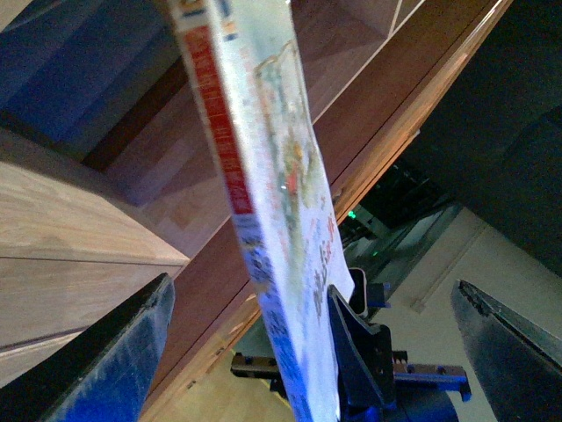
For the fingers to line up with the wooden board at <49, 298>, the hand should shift two hundred eighty-nine millimetres to the left.
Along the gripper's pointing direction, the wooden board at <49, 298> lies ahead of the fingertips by two hundred thirty-eight millimetres.
